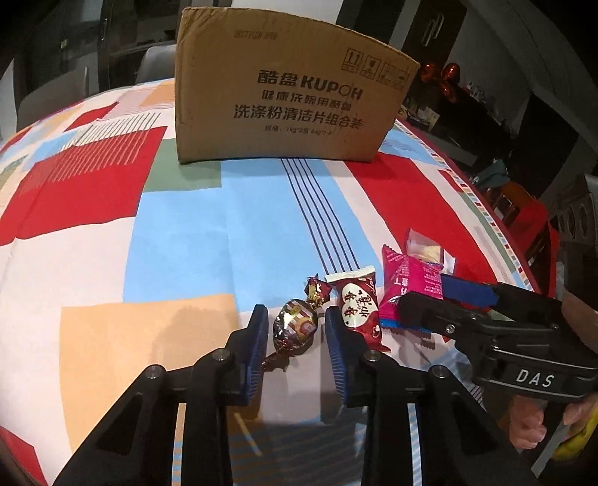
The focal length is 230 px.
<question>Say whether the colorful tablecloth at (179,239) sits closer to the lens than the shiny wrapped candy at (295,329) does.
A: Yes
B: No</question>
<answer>B: No</answer>
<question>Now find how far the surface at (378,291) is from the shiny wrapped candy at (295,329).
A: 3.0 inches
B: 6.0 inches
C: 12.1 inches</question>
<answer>A: 3.0 inches</answer>
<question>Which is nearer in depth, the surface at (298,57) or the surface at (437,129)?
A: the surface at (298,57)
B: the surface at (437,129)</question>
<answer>A: the surface at (298,57)</answer>
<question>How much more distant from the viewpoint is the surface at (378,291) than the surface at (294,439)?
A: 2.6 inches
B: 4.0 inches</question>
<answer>A: 2.6 inches</answer>
